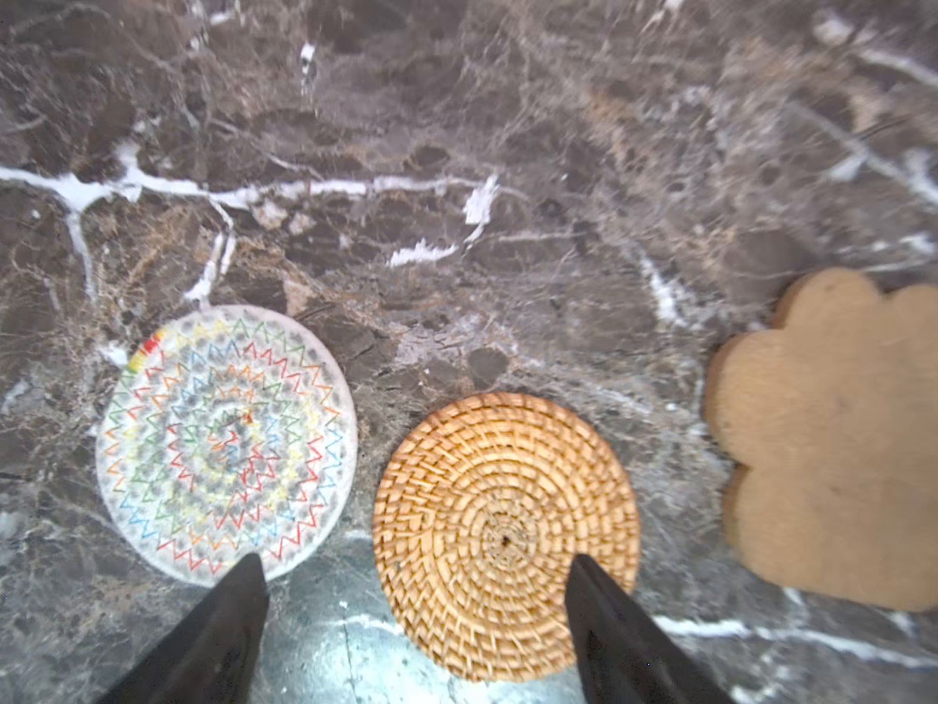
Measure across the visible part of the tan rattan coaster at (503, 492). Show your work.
Actual size: about 10.6 cm
Edges: (416, 642), (589, 425)
Size in the image = sqrt((589 - 416)^2 + (642 - 425)^2) = 278 px
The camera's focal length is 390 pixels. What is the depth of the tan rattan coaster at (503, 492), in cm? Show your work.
Depth = focal length * actual size / size in the image = 390 * 10.6 / 278 = 14.9 cm
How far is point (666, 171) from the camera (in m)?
0.167
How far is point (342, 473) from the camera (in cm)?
15.6
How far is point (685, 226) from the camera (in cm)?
16.6
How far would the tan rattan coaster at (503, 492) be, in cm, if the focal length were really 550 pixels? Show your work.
Depth = focal length * actual size / size in the image = 550 * 10.6 / 278 = 21.0 cm
